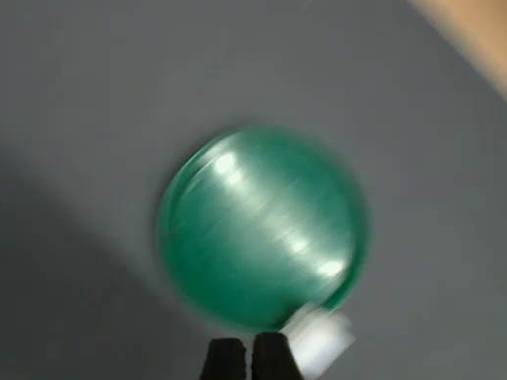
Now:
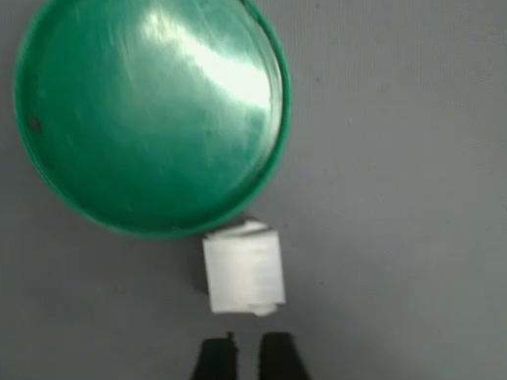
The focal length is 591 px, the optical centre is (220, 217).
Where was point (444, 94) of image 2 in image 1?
[458, 207]
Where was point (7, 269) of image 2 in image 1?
[113, 317]
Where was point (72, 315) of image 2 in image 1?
[163, 358]
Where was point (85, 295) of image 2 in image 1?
[176, 342]
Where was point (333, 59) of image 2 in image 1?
[388, 174]
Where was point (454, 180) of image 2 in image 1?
[459, 269]
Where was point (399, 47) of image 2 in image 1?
[432, 171]
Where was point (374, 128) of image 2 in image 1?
[410, 227]
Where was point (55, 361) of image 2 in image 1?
out of view
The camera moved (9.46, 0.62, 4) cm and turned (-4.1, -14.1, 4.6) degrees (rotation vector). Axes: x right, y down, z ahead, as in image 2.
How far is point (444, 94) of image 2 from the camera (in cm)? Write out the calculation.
In image 1: (458, 207)
Lens distortion: small
With the camera's turn undone = (458, 207) rotated by (4.1, 14.1, -4.6) degrees = (648, 131)
Disparity in x = 648 - 444 = 204 px
Pixels from centre = 648 - 220 = 428 px
Depth = (focal length · move right - pixels from centre · move ahead) / disparity = (591 · 9.46 - 428 · 4) / 204 = (5590.86 - 1712) / 204 = 3878.86 / 204 = 19.0 cm
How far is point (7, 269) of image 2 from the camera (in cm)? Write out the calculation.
In image 1: (113, 317)
Lens distortion: small
With the camera's turn undone = (113, 317) rotated by (4.1, 14.1, -4.6) degrees = (266, 275)
Disparity in x = 266 - 7 = 259 px
Pixels from centre = 266 - 220 = 46 px
Depth = (focal length · move right - pixels from centre · move ahead) / disparity = (591 · 9.46 - 46 · 4) / 259 = (5590.86 - 184) / 259 = 5406.86 / 259 = 20.9 cm
